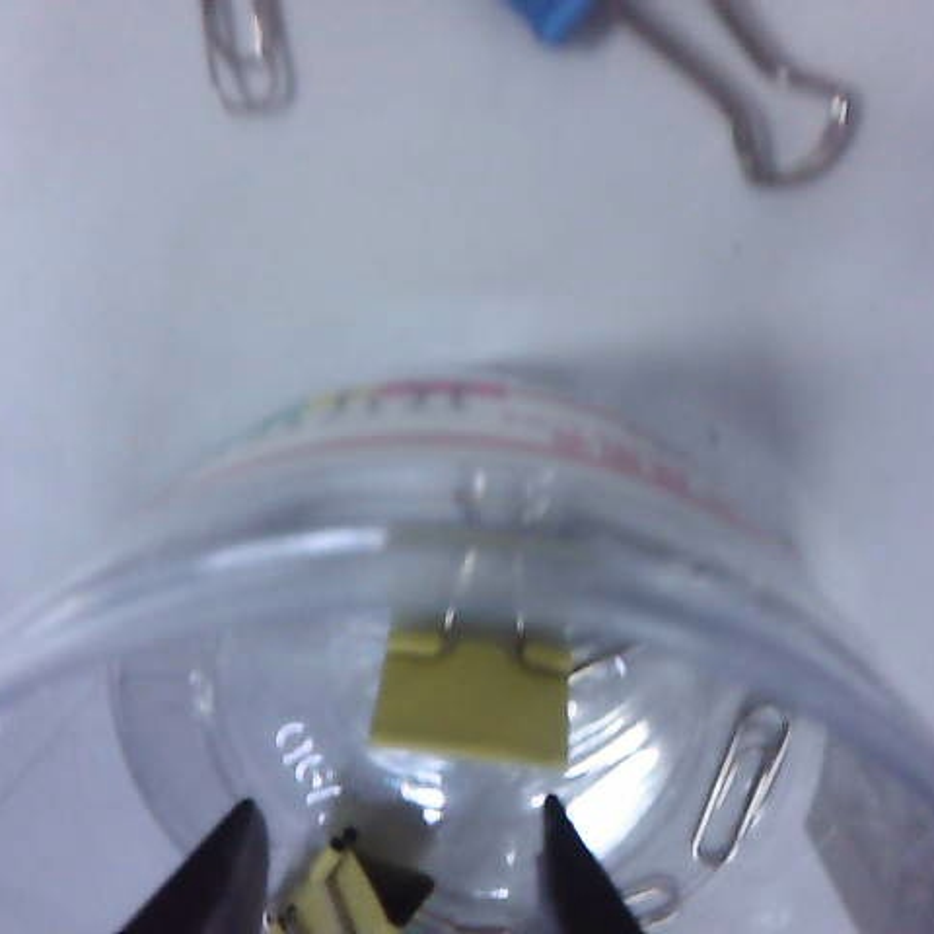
In this image, how far are the gripper's fingertips from the yellow clip seen at (483,699)? Tell me briefly.
Answer:
About 2.2 cm from the yellow clip seen at (483,699).
